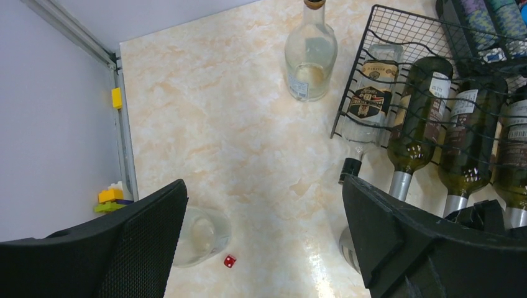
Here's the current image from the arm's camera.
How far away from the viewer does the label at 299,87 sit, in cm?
~50.3 centimeters
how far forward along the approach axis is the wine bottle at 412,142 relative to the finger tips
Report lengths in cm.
~21.7 centimeters
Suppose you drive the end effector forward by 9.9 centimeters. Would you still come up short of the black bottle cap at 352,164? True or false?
True
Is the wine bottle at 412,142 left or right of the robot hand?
Right
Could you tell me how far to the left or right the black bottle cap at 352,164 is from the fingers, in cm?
Right by 14.4 centimeters
